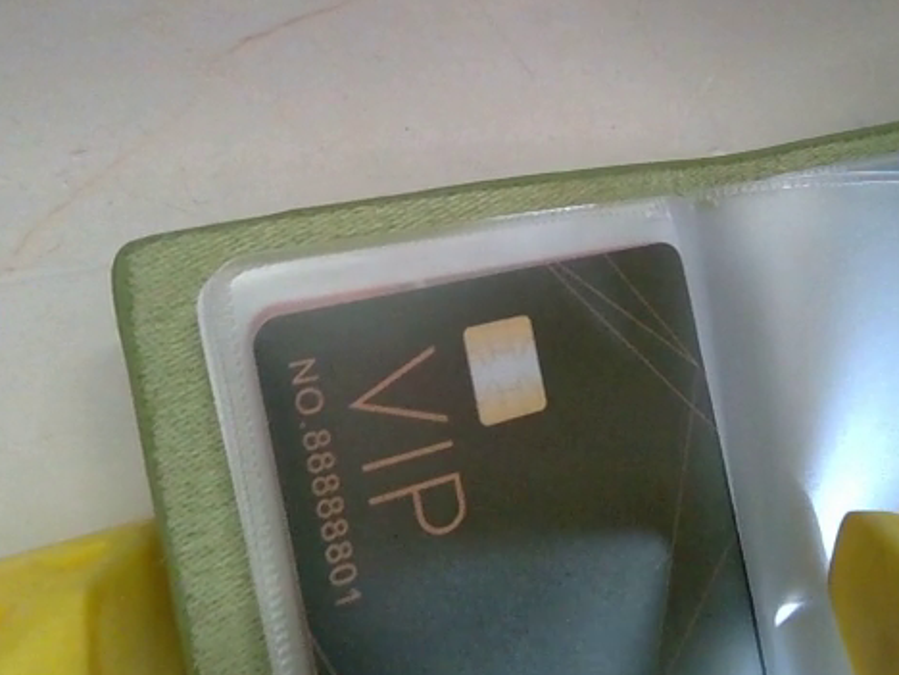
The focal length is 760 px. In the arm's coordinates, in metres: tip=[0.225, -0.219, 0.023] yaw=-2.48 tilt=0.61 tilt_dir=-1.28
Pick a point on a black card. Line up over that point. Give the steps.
Black card: pixel (500, 464)
Spot straight below the gripper: (511, 553)
Gap right in the image ≈ -0.004 m
Gap up in the image ≈ 0.012 m
Image right, in the arm's axes = (cos(yaw), sin(yaw)) = (cos(-2.48), sin(-2.48)) = (-0.789, -0.614)
Image up, in the arm's axes = (-sin(yaw), cos(yaw)) = (0.614, -0.789)
Move = gap right × image right + gap up × image up = -0.004 × (-0.789, -0.614) + 0.012 × (0.614, -0.789) = (0.011, -0.007) m
Goal = tip + move = (0.225, -0.219) + (0.011, -0.007) = (0.236, -0.226) m
Length of the move = √(0.011² + (-0.007)²) = 0.013 m
Lined up to begin with (within 0.02 m)? 0.013 < 0.02, so yes
